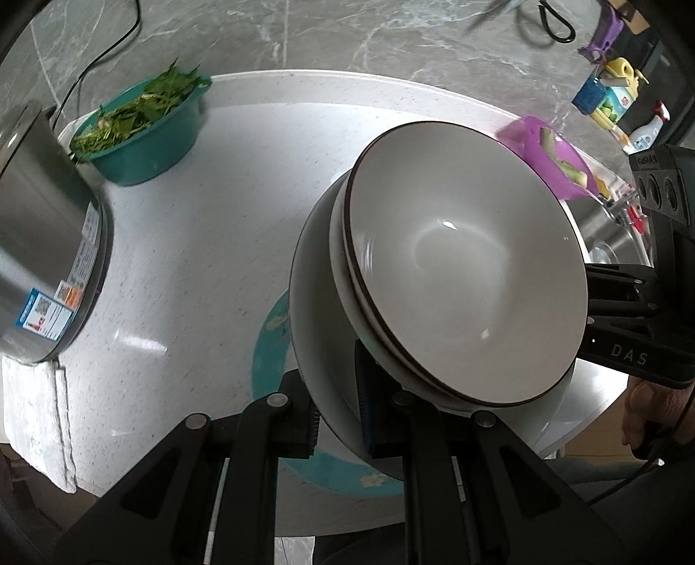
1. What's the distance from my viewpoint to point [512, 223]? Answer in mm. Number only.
111
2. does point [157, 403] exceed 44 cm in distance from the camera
No
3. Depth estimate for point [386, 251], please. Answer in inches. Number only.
5
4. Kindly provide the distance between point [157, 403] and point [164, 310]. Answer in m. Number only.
0.09
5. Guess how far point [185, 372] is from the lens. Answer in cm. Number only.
20
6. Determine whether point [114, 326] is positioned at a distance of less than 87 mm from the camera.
No
